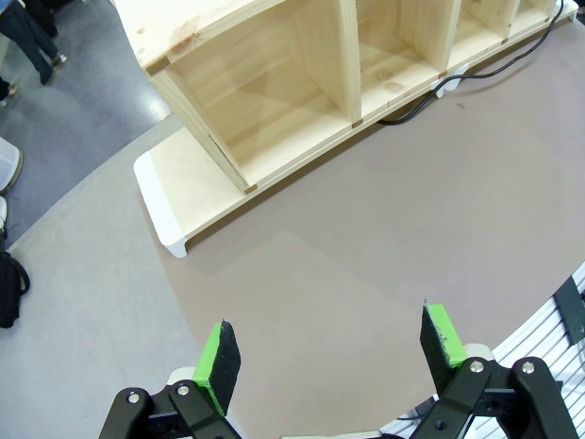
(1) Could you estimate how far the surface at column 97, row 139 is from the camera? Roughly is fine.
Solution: Close to 1.66 meters.
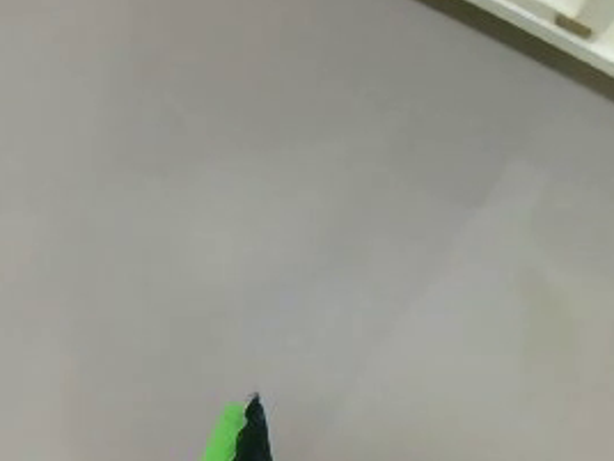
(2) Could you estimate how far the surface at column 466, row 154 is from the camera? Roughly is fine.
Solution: Close to 0.47 meters.
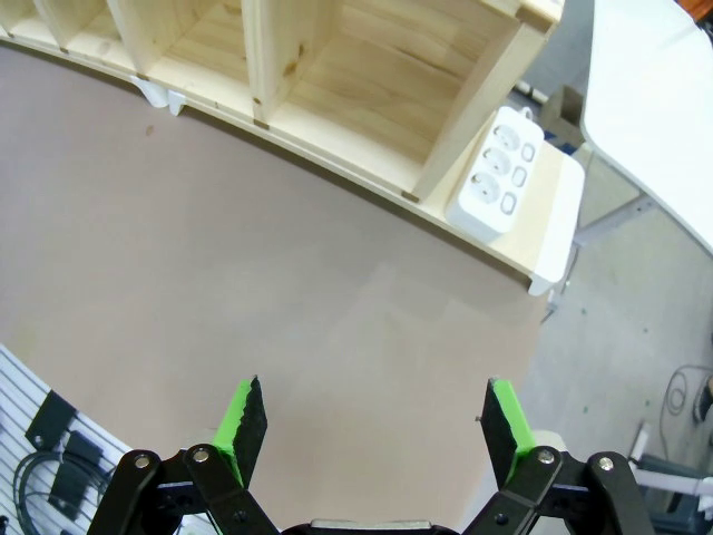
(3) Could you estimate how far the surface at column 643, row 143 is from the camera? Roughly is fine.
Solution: Close to 0.64 meters.
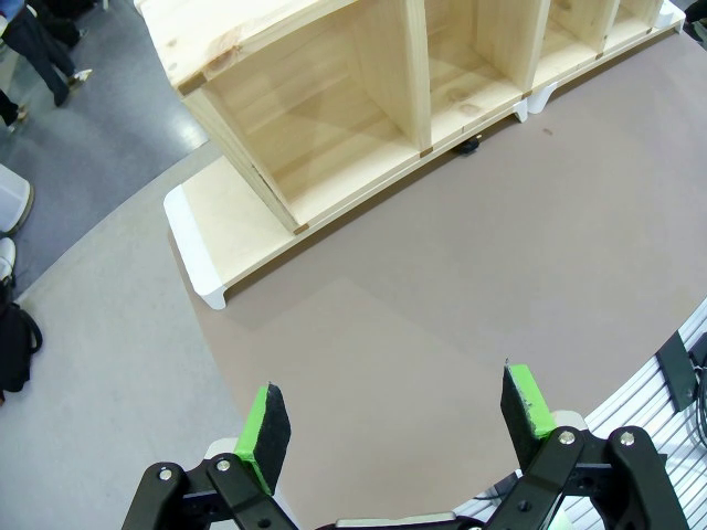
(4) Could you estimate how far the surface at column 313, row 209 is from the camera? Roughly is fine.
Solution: Close to 0.50 meters.
